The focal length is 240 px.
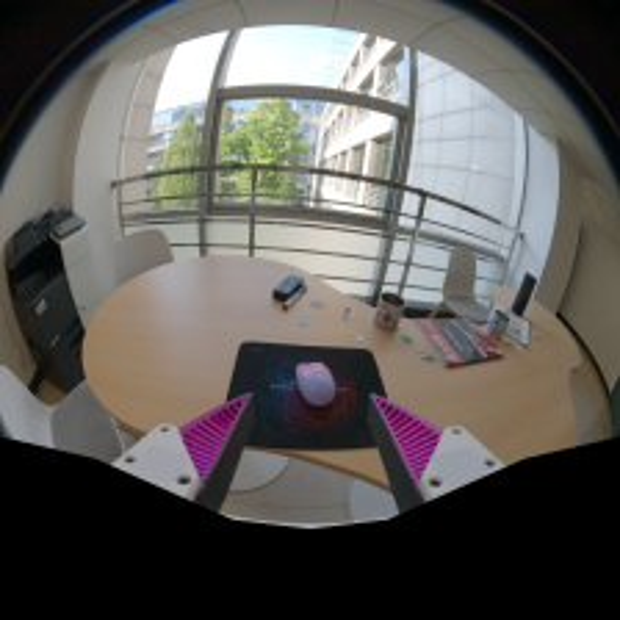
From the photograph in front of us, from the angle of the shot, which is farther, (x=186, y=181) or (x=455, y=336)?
(x=186, y=181)

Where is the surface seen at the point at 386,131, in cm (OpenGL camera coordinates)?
(59.2, 138.9, -143.8)

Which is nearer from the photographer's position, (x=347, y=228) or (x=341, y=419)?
(x=341, y=419)

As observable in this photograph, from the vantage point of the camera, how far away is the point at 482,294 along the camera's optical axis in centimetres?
220.0

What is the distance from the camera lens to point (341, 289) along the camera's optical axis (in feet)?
7.050

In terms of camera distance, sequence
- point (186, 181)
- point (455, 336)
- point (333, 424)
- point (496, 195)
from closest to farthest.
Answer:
point (333, 424), point (455, 336), point (186, 181), point (496, 195)

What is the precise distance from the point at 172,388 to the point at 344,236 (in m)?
1.751

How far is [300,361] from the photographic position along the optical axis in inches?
19.59

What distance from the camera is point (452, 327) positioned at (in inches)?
26.51

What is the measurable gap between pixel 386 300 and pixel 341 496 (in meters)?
0.888

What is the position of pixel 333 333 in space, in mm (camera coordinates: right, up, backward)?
(57, -60, -598)

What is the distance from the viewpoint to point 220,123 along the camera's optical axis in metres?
1.319

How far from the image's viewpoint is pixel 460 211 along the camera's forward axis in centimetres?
172.8

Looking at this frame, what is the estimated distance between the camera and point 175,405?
357mm

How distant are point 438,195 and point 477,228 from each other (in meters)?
0.632

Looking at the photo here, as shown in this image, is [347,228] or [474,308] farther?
[347,228]

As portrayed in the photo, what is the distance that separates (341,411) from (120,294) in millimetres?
762

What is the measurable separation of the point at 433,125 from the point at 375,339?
2.000m

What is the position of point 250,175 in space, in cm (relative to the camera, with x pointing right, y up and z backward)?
(-43.0, 96.0, -151.7)

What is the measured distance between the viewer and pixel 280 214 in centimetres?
176.6

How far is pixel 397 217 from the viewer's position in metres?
1.781

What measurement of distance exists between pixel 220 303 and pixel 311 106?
5.391 ft

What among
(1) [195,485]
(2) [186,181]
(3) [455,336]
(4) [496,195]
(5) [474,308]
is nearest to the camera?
(1) [195,485]
